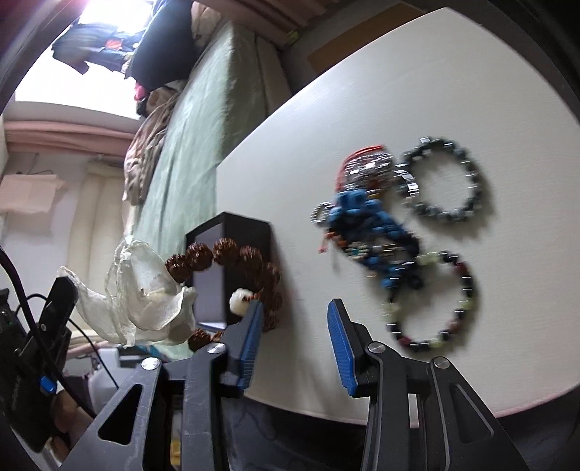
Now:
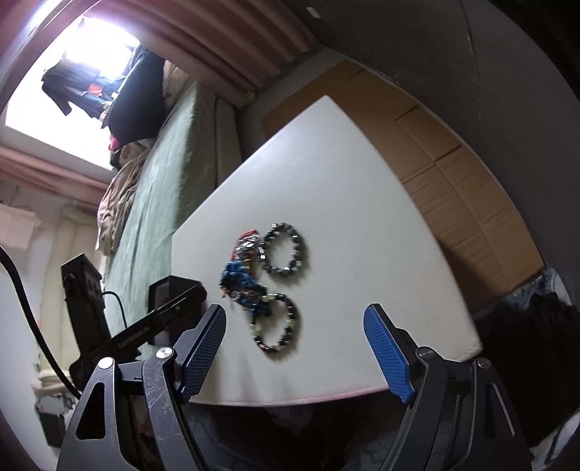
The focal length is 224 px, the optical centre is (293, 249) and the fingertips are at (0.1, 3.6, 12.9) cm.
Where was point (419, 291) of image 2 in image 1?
out of view
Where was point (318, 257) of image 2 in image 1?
[510, 197]
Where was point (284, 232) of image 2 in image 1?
[443, 152]
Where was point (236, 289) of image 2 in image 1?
[356, 239]
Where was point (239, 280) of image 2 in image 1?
[368, 224]
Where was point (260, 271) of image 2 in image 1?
[400, 210]
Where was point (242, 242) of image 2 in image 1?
[357, 162]
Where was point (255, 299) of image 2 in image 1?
[393, 257]
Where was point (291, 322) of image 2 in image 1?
[467, 303]
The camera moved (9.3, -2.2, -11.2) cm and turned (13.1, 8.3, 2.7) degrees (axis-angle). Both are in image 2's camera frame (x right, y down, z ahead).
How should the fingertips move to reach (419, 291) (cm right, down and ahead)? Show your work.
In image 1: out of view, so can't triangulate
Depth by eye ≈ 15.1 cm
Right of the camera ≈ 9.8 cm
Down from the camera ≈ 3.2 cm
From the fingertips = (right, down, depth) − fingertips = (9.8, 3.2, 15.1) − (0.1, 3.6, 12.9) = (9.7, -0.4, 2.2) cm
Between the fingers? no
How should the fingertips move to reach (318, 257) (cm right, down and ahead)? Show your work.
In image 1: (510, 197)
Lens distortion: too large to triangulate
Depth by eye ≈ 22.1 cm
Right of the camera = (x − centre x) × depth / focal length = (318 − 293) × 22.1 / 224 = 2.5 cm
Down from the camera = (y − centre y) × depth / focal length = (257 − 249) × 22.1 / 224 = 0.8 cm
From the fingertips = (right, down, depth) − fingertips = (2.5, 0.8, 22.1) − (0.1, 3.6, 12.9) = (2.4, -2.8, 9.2) cm
Between the fingers? no
